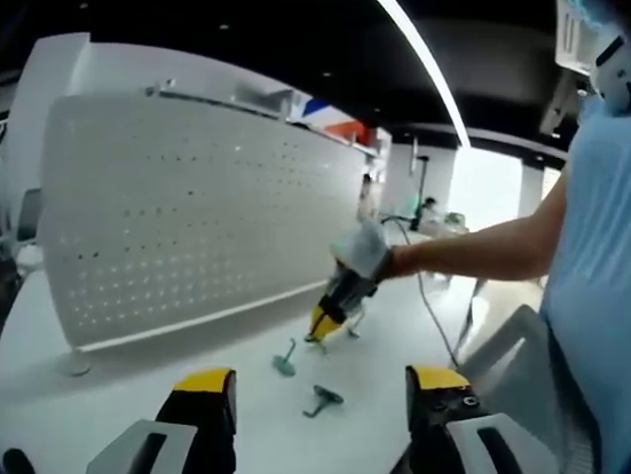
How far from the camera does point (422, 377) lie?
89 millimetres

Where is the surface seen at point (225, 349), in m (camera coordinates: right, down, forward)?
(-0.143, 0.174, 0.334)

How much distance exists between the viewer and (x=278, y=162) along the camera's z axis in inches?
17.63

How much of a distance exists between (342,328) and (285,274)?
0.177 m

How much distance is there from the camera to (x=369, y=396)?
27.6 cm

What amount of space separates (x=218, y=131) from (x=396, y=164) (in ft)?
18.233

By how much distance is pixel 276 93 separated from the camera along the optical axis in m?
2.791

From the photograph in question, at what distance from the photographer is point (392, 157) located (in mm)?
5344

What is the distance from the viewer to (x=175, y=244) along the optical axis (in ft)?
1.094

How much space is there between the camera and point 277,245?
0.500 metres

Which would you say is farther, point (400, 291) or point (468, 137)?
point (468, 137)

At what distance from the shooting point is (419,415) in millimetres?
69

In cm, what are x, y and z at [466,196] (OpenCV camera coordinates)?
(327.5, -94.4, 452.4)

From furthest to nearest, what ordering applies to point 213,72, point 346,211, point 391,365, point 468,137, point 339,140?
point 468,137 > point 339,140 > point 213,72 > point 346,211 > point 391,365

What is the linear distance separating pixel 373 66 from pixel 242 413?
3516 mm

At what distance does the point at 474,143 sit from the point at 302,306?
5703 mm

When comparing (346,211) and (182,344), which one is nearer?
(182,344)
